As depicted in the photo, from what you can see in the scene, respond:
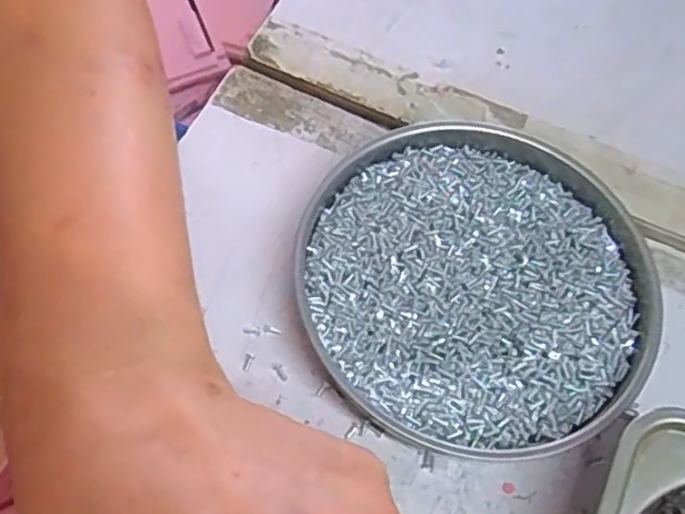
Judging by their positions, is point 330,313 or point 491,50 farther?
point 491,50

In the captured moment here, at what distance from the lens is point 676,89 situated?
1.117ft

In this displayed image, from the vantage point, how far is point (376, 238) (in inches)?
11.06

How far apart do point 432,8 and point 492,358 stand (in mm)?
186

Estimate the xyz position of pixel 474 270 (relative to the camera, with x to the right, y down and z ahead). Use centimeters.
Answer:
(5.3, 0.5, 28.4)

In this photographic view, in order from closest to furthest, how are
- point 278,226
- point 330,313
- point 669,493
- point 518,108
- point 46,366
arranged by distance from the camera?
point 46,366, point 669,493, point 330,313, point 278,226, point 518,108

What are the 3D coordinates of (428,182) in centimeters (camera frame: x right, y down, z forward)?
(3.6, -3.1, 29.2)

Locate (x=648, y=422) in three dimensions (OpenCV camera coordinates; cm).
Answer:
(9.9, 5.4, 23.0)

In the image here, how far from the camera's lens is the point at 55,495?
0.148 meters

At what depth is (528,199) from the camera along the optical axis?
0.296 m

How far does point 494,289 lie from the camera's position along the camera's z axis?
0.931 ft

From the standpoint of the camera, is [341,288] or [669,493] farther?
[341,288]

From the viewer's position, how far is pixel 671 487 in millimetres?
229

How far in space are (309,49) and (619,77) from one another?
148mm

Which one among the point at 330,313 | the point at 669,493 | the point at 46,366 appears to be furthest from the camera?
the point at 330,313

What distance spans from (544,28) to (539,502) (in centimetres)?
23.0

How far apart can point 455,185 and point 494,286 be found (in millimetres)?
45

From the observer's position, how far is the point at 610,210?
0.291m

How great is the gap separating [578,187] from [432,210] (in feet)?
0.210

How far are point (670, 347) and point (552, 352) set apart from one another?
5.8 centimetres

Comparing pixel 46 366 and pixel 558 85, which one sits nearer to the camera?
pixel 46 366

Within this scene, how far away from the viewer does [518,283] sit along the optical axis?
28.6 centimetres

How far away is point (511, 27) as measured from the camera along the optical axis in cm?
35.2
